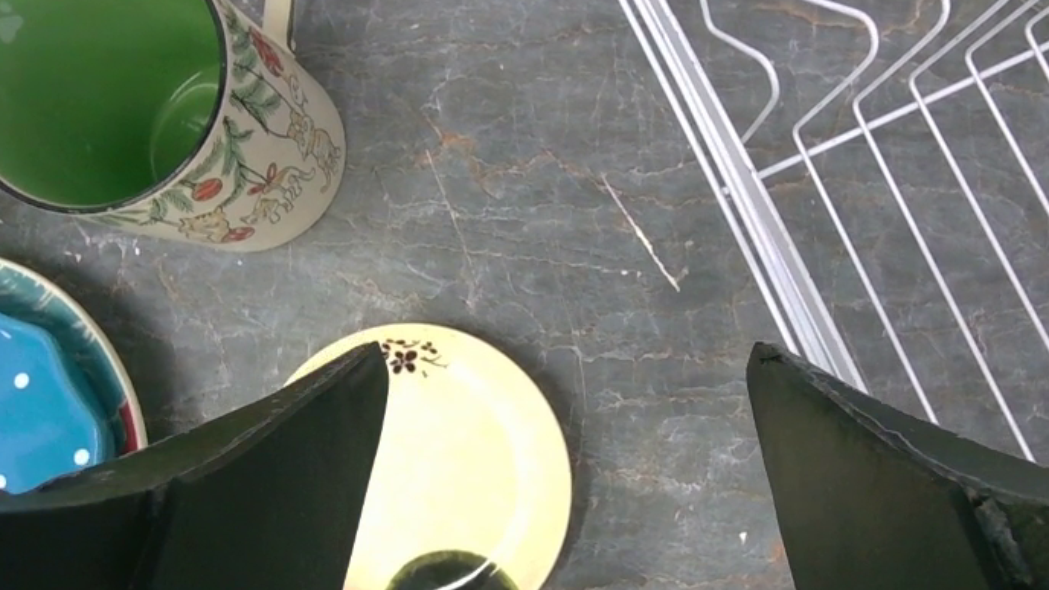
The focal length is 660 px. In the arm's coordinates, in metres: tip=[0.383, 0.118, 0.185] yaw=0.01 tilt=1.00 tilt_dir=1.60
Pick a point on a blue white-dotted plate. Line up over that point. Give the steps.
Blue white-dotted plate: at (17, 418)
Where the gripper would land: (580, 357)
Offset right in the image ≈ -0.260 m
Offset up in the image ≈ -0.027 m
Image right, in the arm's axes = (cos(yaw), sin(yaw)) = (cos(0.01), sin(0.01)) = (1.000, 0.010)
Image up, in the arm's axes = (-sin(yaw), cos(yaw)) = (-0.010, 1.000)
Move = offset right × image right + offset up × image up = -0.260 × (1.000, 0.010) + (-0.027) × (-0.010, 1.000) = (-0.260, -0.030) m
Target = tip + move = (0.383, 0.118) + (-0.260, -0.030) = (0.123, 0.088) m
Length of the move = √((-0.260)² + (-0.030)²) = 0.262 m
Lined up to begin with (within 0.02 m)? 0.262 ≥ 0.02, so no
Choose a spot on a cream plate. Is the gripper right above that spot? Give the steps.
Cream plate: at (461, 529)
Where the gripper would land: (580, 357)
Offset right in the image ≈ -0.058 m
Offset up in the image ≈ -0.081 m
Image right, in the arm's axes = (cos(yaw), sin(yaw)) = (cos(0.01), sin(0.01)) = (1.000, 0.010)
Image up, in the arm's axes = (-sin(yaw), cos(yaw)) = (-0.010, 1.000)
Move = offset right × image right + offset up × image up = -0.058 × (1.000, 0.010) + (-0.081) × (-0.010, 1.000) = (-0.057, -0.082) m
Target = tip + move = (0.383, 0.118) + (-0.057, -0.082) = (0.326, 0.036) m
Length of the move = √((-0.057)² + (-0.082)²) = 0.100 m
Lined up (within 0.02 m)? 0.100 ≥ 0.02, so no
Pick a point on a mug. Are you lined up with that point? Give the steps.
Mug: at (147, 118)
Where the gripper would land: (580, 357)
Offset right in the image ≈ -0.209 m
Offset up in the image ≈ 0.115 m
Image right, in the arm's axes = (cos(yaw), sin(yaw)) = (cos(0.01), sin(0.01)) = (1.000, 0.010)
Image up, in the arm's axes = (-sin(yaw), cos(yaw)) = (-0.010, 1.000)
Move = offset right × image right + offset up × image up = -0.209 × (1.000, 0.010) + 0.115 × (-0.010, 1.000) = (-0.210, 0.113) m
Target = tip + move = (0.383, 0.118) + (-0.210, 0.113) = (0.173, 0.231) m
Length of the move = √((-0.210)² + 0.113²) = 0.238 m
Lined up (within 0.02 m)? 0.238 ≥ 0.02, so no
